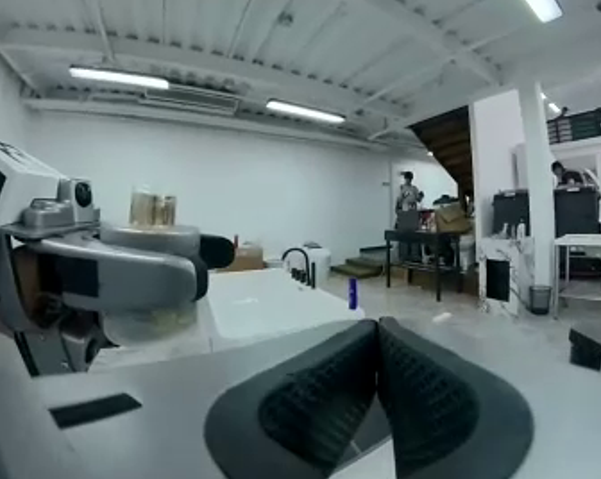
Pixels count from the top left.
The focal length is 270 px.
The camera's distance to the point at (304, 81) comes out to 11.0 ft.
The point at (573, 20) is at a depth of 3.9 ft.
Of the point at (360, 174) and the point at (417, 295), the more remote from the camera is the point at (360, 174).
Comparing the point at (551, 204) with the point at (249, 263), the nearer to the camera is the point at (551, 204).
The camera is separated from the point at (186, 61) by 9.4 ft.
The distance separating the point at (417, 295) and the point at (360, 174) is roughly 10.2 ft.
